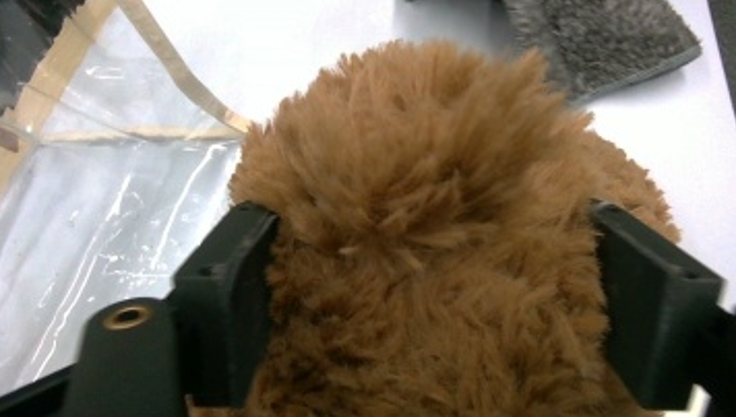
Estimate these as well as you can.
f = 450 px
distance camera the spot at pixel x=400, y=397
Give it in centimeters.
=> Looks like 8.0 cm.
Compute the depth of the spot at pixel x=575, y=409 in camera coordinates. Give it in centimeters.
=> It's 8.3 cm away.
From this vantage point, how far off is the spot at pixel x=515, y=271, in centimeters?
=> Approximately 8.4 cm.
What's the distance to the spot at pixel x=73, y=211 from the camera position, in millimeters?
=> About 331 mm.
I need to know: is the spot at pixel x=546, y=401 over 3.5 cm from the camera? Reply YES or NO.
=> YES
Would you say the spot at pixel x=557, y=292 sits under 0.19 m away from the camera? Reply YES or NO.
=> YES
